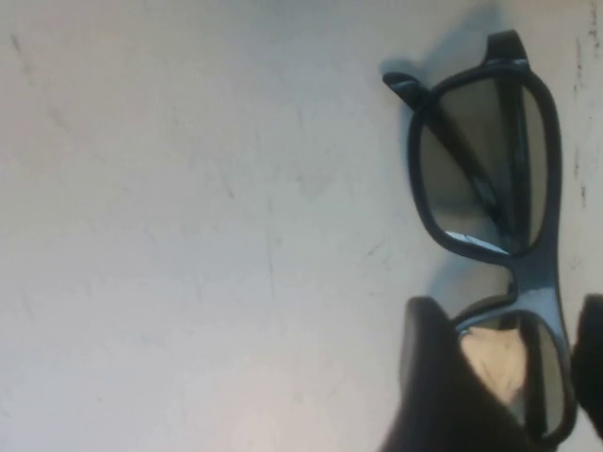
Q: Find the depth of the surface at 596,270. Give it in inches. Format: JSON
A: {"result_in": 9.0}
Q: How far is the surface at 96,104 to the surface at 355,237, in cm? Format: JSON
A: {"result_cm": 9.9}
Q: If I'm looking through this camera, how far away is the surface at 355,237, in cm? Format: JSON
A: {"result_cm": 20.9}
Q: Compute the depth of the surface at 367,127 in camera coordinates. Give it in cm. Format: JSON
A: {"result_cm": 20.1}
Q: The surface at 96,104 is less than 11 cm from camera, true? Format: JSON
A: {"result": false}
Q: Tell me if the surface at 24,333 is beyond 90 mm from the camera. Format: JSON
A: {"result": true}
